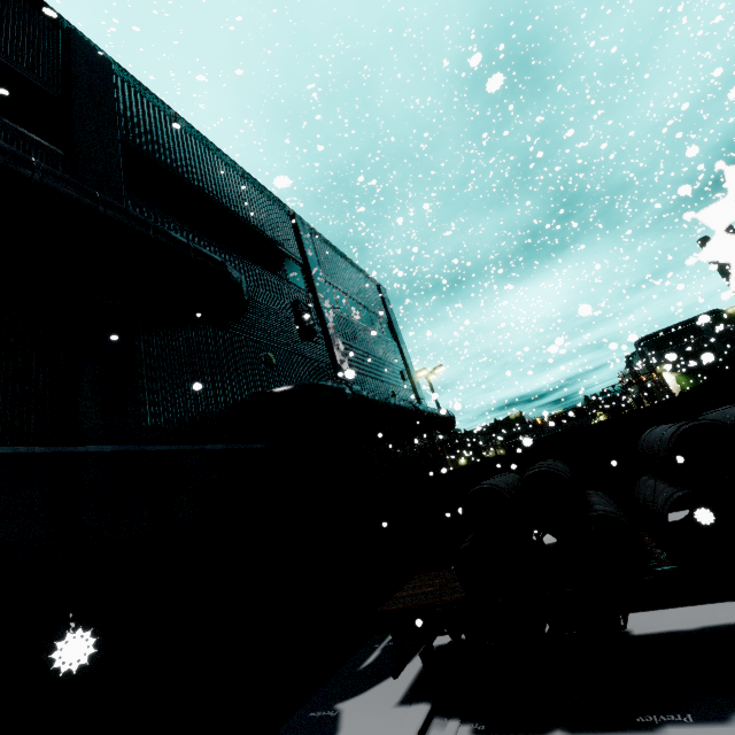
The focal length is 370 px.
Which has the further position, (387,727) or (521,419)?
(521,419)

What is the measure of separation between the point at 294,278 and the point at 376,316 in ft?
24.0

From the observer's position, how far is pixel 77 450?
5043 mm

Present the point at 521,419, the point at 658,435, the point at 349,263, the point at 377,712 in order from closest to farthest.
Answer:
the point at 658,435 < the point at 377,712 < the point at 349,263 < the point at 521,419

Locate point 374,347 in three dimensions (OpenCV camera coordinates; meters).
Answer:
(0.36, -0.97, 17.69)

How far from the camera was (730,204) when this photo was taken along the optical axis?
16.3 inches

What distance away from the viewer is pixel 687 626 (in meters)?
6.16

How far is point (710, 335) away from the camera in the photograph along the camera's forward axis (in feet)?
198

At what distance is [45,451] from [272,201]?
12389 millimetres

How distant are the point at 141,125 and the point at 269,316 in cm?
575

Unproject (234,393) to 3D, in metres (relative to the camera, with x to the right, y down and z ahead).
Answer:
(-3.04, 0.59, 8.42)

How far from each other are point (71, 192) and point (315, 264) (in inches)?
387

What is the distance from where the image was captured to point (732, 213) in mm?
414

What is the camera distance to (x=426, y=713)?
18.1ft

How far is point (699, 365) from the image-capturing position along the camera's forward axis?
2378 inches

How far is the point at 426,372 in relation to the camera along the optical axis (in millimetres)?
23734

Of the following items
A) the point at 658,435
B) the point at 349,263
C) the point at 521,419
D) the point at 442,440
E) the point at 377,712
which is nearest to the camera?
the point at 658,435

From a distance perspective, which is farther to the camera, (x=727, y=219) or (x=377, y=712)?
(x=377, y=712)

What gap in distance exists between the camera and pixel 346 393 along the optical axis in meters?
9.71

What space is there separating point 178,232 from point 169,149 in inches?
117

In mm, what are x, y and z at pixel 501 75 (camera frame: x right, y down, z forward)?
(1159, -2532, 3184)

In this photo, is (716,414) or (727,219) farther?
(716,414)

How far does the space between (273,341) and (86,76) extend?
23.7ft
